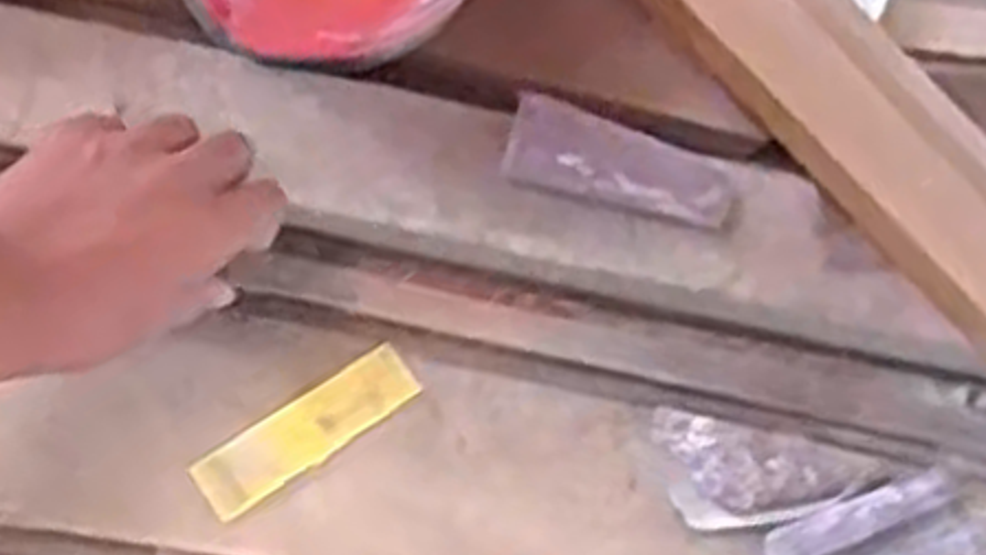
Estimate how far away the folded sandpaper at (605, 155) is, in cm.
72.4
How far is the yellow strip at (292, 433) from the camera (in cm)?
74.2
